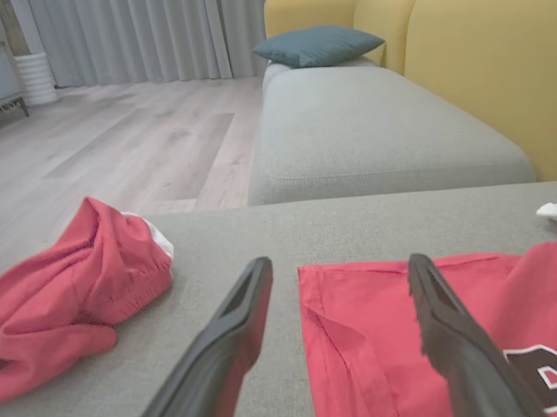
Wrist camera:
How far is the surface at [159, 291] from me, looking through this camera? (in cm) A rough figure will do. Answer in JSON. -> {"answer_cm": 31}
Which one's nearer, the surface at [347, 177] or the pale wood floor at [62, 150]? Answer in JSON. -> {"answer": "surface at [347, 177]"}
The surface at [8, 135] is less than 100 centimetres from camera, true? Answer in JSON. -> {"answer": false}
